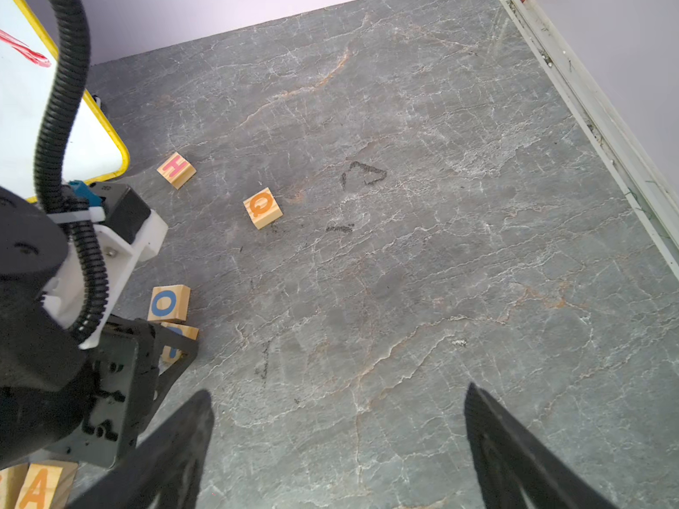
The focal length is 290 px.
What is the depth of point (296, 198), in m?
0.32
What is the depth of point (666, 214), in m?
0.28
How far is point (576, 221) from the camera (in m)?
0.27
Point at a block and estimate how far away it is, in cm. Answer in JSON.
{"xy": [261, 206], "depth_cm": 30.1}
